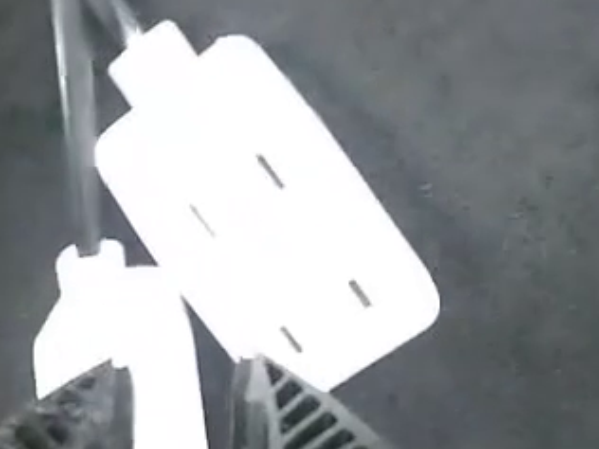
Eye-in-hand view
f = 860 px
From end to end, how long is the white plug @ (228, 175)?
approx. 6 cm
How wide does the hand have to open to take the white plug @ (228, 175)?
approx. 3 cm
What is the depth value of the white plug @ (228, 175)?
approx. 13 cm
